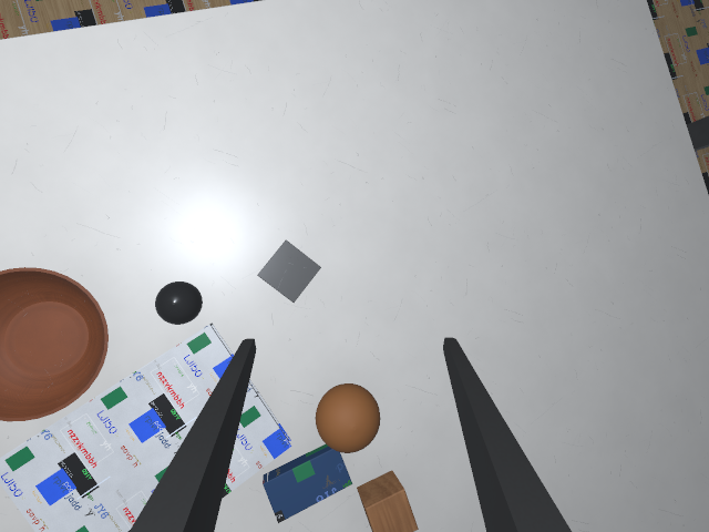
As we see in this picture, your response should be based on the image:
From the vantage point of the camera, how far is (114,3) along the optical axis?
107.6cm

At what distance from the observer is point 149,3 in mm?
1095

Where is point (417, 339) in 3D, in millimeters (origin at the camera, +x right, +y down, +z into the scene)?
(74, 87, 447)

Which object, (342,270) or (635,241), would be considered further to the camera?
(635,241)

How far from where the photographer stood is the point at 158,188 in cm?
40.0

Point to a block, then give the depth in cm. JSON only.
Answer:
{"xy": [387, 504], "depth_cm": 38.3}

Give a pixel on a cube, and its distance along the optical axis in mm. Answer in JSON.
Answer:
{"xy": [289, 270], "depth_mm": 378}

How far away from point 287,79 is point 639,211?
499mm

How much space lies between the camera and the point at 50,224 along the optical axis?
1.239 feet

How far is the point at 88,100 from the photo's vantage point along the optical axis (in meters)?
0.392

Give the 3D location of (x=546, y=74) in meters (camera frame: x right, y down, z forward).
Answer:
(0.257, -0.256, 0.508)

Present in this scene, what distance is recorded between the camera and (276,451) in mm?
391

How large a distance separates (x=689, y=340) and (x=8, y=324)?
2.668 ft

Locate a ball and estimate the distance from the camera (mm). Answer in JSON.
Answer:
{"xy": [348, 418], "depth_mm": 360}

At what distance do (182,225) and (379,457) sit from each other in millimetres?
335

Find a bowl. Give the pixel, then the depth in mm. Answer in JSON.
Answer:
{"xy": [47, 343], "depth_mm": 367}

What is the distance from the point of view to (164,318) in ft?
1.189

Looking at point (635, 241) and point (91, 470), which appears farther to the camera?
point (635, 241)

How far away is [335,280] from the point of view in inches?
17.00

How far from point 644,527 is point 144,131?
0.773m

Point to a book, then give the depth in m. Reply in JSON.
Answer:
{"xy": [133, 442], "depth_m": 0.365}

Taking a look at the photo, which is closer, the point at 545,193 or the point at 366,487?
the point at 366,487

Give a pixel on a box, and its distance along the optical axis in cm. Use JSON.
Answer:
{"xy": [306, 481], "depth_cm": 39.1}
